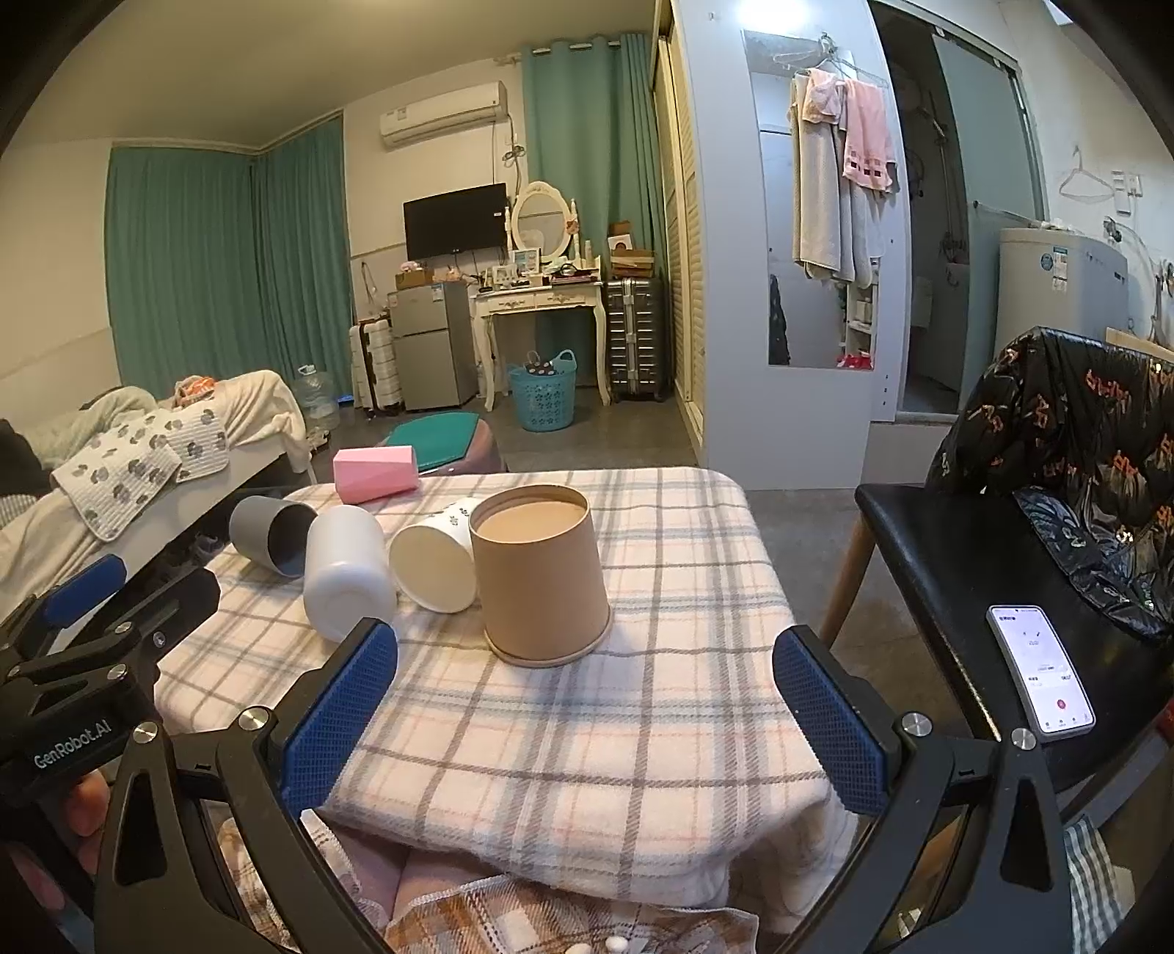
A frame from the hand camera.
Q: To pan the camera from the brown paper cup at 536,555 toward the grey cup at 266,528, which way should it turn, right or left?
A: left
Q: Suppose two copies of the pink box at 365,475 slid sideways at the same speed in opposite directions. Which way, left or right, is the one that exits the photo last going?
A: right
Q: After mirroring the image left-to-right, would the brown paper cup at 536,555 sit to the right or left of the plain white cup at 348,574?
A: left
